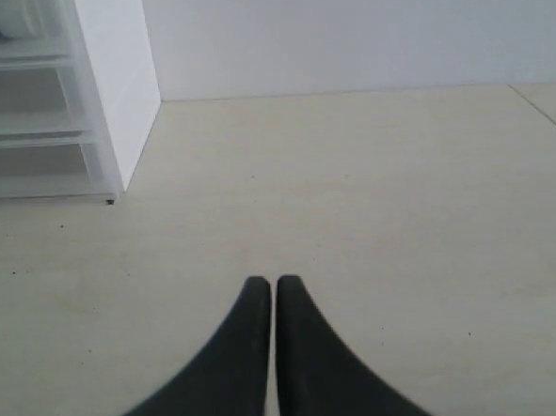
distance from camera to pixel (347, 285):
37.0 centimetres.
pixel (357, 200) depth (from camera):
46.1 centimetres.
nearest pick (pixel (451, 291), pixel (337, 212)):
Pixel (451, 291).
pixel (357, 200) to pixel (451, 291) straight line:
13.3 centimetres.
closer to camera (pixel (113, 292) vs pixel (284, 58)):
Pixel (113, 292).
pixel (284, 58) / pixel (113, 292) distance:
40.7 centimetres.
